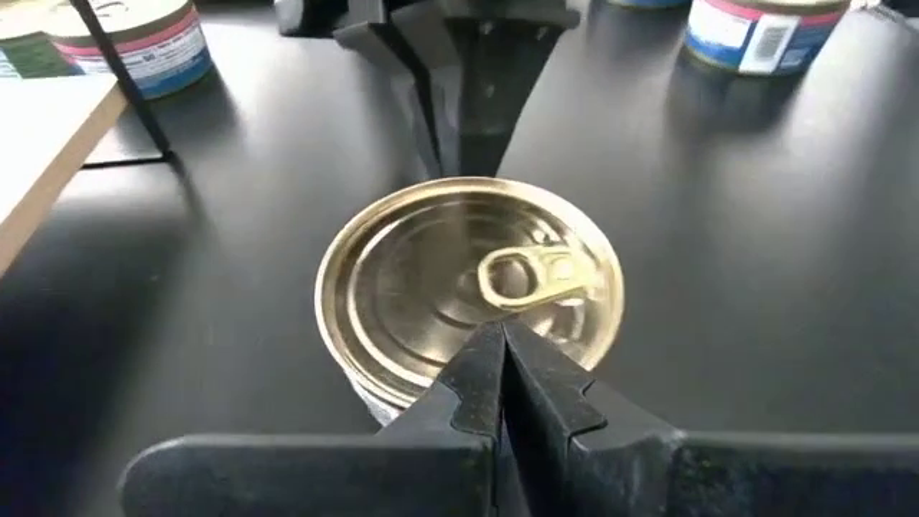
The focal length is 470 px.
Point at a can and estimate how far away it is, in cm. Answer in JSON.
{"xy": [467, 252], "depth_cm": 13.6}
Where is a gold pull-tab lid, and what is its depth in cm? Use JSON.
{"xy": [560, 264], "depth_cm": 13.0}
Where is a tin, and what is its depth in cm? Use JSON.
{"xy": [757, 38], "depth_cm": 26.8}
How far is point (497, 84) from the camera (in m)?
0.15
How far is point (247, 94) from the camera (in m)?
0.29
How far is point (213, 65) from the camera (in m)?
0.32
